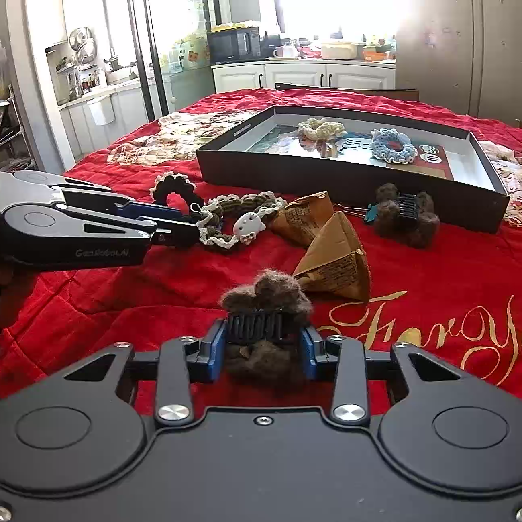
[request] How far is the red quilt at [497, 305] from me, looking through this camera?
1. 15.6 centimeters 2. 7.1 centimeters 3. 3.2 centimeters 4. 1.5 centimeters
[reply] 1.
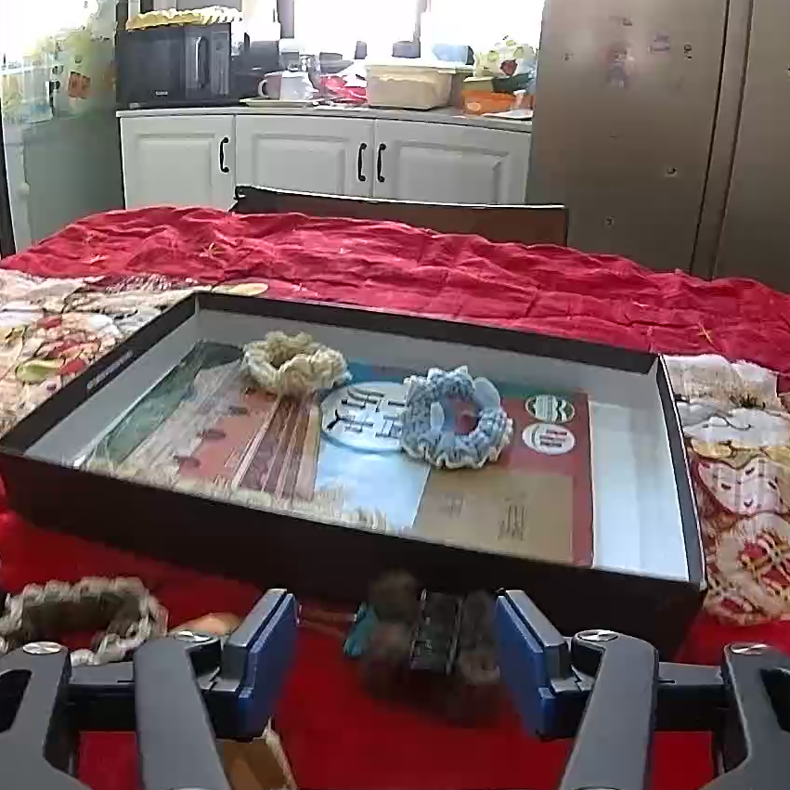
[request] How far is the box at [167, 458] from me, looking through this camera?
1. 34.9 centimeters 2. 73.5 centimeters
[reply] 1.
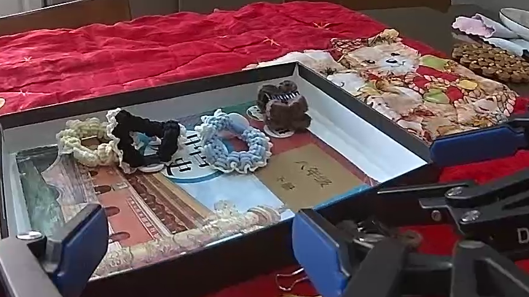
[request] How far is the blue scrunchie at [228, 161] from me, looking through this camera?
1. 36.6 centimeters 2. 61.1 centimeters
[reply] 1.
